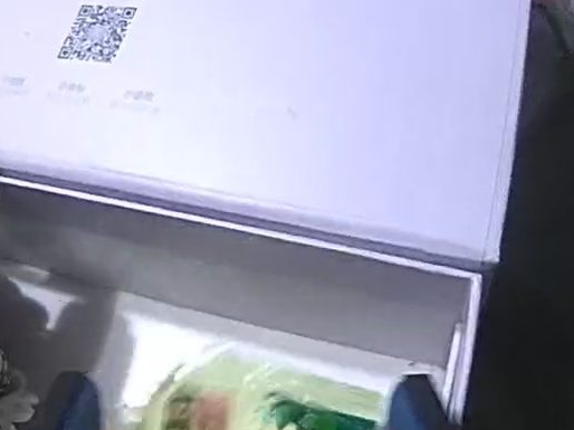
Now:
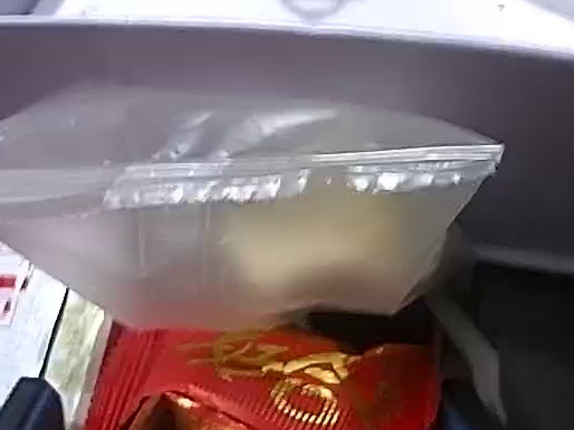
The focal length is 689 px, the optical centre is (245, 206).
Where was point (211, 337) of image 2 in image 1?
out of view
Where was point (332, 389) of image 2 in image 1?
out of view
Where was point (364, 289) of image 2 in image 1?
out of view
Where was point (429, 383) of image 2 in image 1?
out of view
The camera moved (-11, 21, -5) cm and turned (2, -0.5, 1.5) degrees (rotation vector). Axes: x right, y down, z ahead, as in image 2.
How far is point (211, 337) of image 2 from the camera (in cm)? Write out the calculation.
Same point in image 1: out of view, so can't triangulate
Estimated depth: about 11.0 cm
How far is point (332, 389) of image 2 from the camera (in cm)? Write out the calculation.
Same point in image 1: out of view, so can't triangulate
Estimated depth: about 10.1 cm
